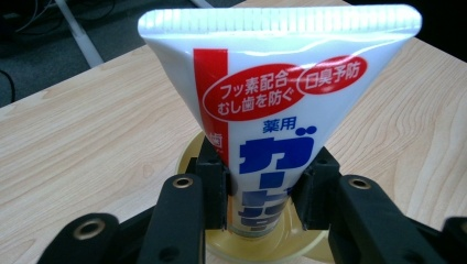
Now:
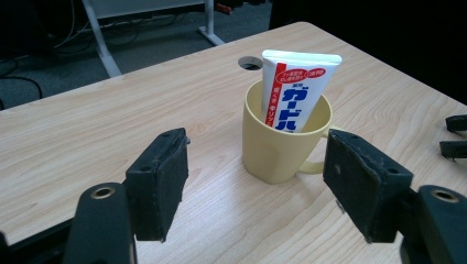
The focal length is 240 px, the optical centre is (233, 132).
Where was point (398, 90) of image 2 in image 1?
[429, 78]
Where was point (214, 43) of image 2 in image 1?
[201, 8]
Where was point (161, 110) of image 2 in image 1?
[93, 145]
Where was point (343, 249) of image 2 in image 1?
out of view
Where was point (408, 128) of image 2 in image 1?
[447, 141]
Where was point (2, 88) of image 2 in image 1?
out of view
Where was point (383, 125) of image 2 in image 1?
[411, 140]
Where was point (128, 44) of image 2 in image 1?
[104, 18]
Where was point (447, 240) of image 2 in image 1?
on the gripper
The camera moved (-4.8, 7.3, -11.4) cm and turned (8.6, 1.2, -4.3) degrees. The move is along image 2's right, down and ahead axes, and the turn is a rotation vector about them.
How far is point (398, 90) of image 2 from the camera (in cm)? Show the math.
Same point in image 1: (429, 78)
Lens distortion: small
Corrected for the turn = (429, 78) rotated by (-8.6, -1.2, 4.3) degrees = (420, 129)
Disparity in y = 129 - 90 = 39 px
Pixels from centre = 129 - 132 = -3 px
Depth = (focal length * move down - pixels from centre * move ahead) / disparity = (240 * 7.3 - (-3) * (-11.4)) / 39 = (1752 - 34.2) / 39 = 1717.8 / 39 = 44.0 cm
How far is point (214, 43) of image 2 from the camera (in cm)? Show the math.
Same point in image 1: (201, 8)
Lens distortion: small
Corrected for the turn = (201, 8) rotated by (-8.6, -1.2, 4.3) degrees = (206, 48)
Disparity in x = 206 - 214 = -8 px, too small to triangulate
Depth by eye: about 173.3 cm
